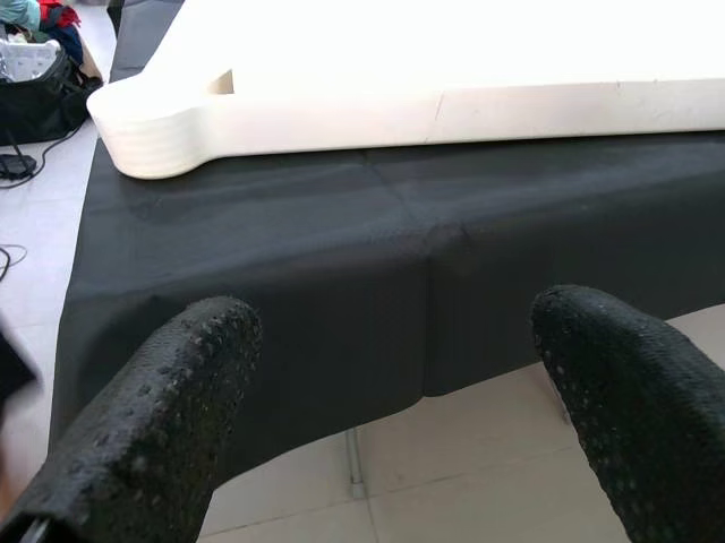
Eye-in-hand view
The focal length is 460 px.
- What depth does the camera see point 203,326 at?
- Approximately 0.079 m.
- Give the depth of point 589,103 relative to the camera.
- Approximately 0.279 m.
- What's the camera depth reading for point 241,328?
- Approximately 0.092 m.
- how far apart point 241,328 and point 589,103
- Approximately 0.271 m.
